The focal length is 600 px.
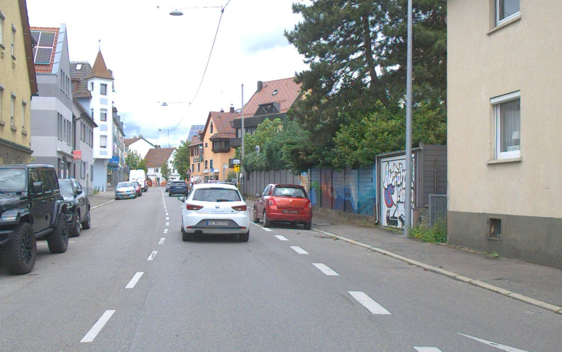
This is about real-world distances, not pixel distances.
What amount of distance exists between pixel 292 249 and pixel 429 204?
5.83m

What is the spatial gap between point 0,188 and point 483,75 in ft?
36.9

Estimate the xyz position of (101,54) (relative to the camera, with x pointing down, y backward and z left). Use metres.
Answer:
(-14.18, -73.71, 22.08)

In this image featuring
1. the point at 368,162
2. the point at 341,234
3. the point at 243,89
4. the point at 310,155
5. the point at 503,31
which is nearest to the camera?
the point at 503,31

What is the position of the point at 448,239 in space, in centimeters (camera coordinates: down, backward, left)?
(161, -1638, -448)

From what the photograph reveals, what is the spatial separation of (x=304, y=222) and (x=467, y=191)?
7.49 meters

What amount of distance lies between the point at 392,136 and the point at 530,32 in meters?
8.71

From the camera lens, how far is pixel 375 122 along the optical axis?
22329 millimetres

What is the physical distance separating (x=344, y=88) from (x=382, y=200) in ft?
18.3

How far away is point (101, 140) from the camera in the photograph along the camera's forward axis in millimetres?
72679

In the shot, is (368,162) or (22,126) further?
(22,126)

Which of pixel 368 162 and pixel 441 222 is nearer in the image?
pixel 441 222

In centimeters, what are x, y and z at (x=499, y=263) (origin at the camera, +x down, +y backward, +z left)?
(168, -1242, -443)

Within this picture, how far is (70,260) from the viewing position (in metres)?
12.0

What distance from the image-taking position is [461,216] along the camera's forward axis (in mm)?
15258

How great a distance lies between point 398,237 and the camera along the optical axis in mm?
17537

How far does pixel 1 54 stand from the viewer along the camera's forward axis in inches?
978

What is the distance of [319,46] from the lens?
884 inches

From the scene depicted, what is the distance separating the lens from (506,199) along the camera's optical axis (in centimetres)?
1340

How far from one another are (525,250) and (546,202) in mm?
1207

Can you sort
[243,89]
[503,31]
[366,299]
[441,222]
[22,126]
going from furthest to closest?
[243,89], [22,126], [441,222], [503,31], [366,299]

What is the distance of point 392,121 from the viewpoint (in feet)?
69.9

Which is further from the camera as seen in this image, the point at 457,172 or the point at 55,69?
the point at 55,69
